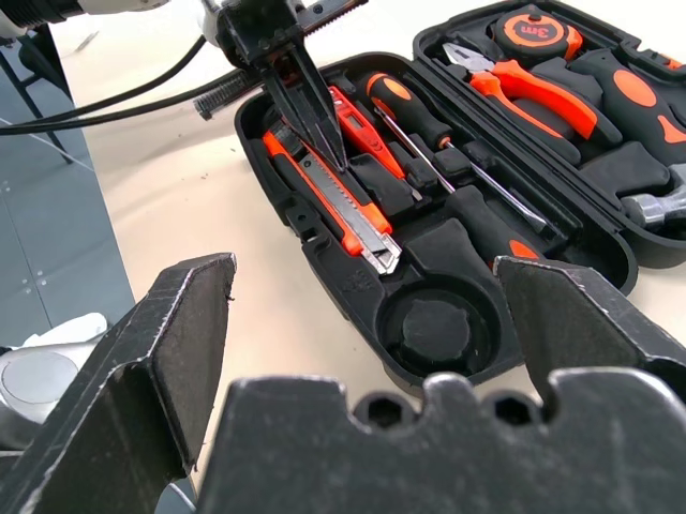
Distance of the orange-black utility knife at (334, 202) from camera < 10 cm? no
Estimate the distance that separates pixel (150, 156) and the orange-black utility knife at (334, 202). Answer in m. 0.163 m
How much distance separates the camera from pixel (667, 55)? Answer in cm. 34.0 cm
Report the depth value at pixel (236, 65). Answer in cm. 26.3 cm
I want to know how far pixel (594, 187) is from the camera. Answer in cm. 23.7 cm
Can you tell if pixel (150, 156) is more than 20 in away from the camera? no
